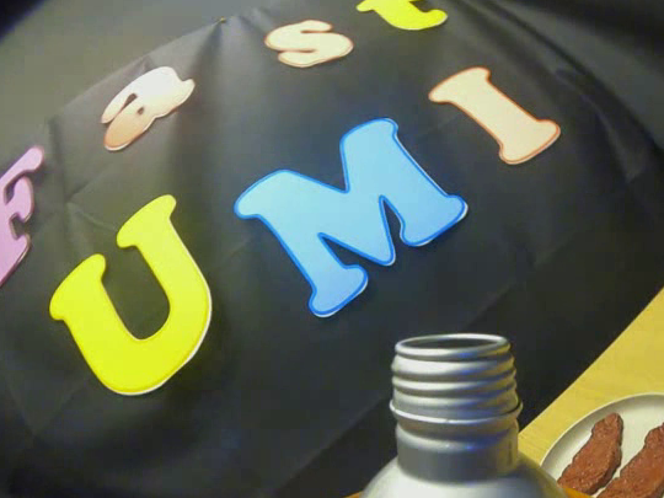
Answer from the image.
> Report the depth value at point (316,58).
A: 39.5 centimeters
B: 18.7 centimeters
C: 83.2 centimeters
C
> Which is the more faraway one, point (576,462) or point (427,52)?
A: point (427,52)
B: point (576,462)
A
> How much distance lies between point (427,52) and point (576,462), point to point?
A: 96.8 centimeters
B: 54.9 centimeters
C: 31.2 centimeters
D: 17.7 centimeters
A
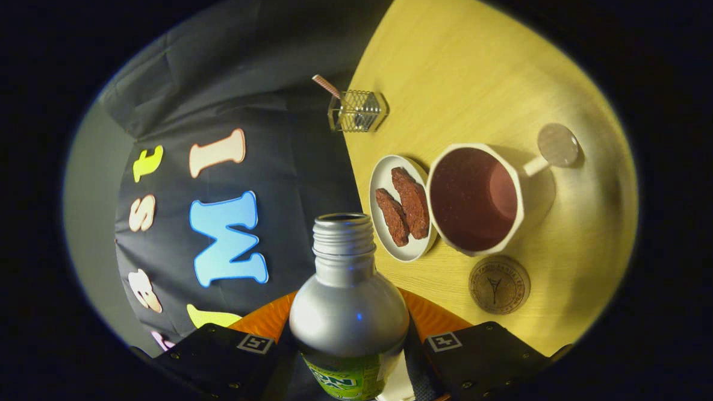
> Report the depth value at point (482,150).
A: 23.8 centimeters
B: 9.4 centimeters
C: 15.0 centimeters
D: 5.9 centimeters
B
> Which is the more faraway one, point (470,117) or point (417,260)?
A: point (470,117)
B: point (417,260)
B
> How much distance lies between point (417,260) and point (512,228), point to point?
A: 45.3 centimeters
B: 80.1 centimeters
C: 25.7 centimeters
C
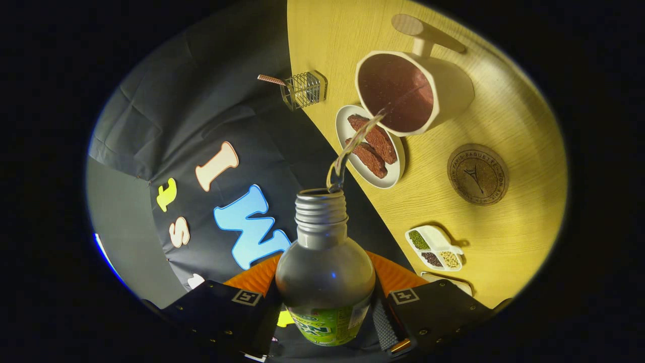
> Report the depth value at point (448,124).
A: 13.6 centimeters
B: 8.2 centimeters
A
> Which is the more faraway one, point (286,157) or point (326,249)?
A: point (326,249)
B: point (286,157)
B
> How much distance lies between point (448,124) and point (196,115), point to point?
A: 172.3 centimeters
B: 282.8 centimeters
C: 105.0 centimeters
C
